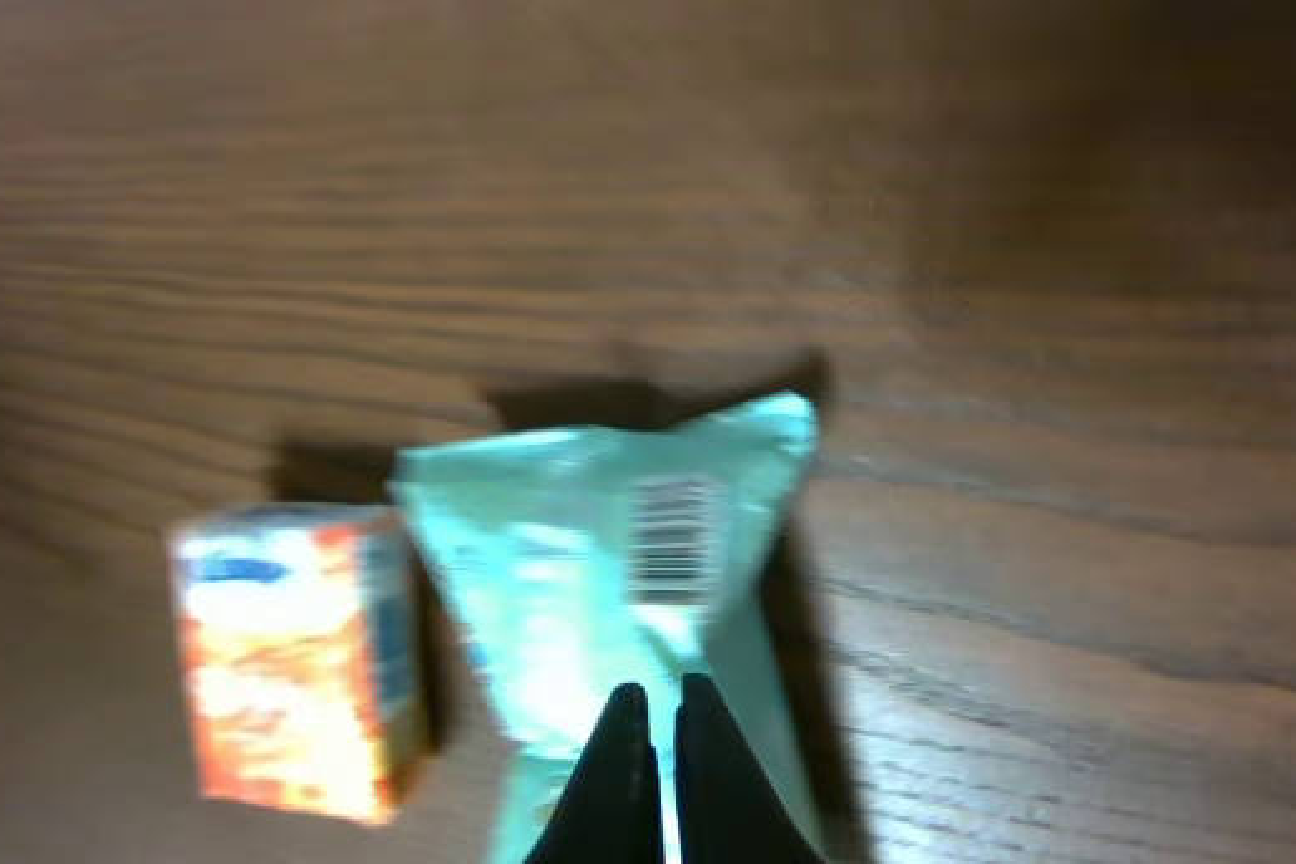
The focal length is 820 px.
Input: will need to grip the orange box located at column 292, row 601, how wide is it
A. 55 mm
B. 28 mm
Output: A.
